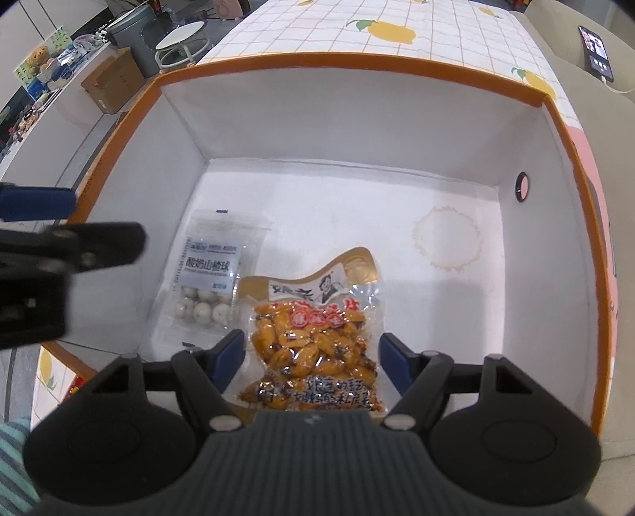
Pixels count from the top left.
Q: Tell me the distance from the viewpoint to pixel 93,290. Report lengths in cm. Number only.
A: 16.4
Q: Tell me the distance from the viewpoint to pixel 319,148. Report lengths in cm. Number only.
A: 23.9
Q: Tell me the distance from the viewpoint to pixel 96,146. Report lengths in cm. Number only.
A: 101.1
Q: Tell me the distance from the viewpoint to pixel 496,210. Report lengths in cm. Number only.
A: 21.8
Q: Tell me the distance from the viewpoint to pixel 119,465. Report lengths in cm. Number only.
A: 3.7
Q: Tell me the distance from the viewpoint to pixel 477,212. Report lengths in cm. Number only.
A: 22.1
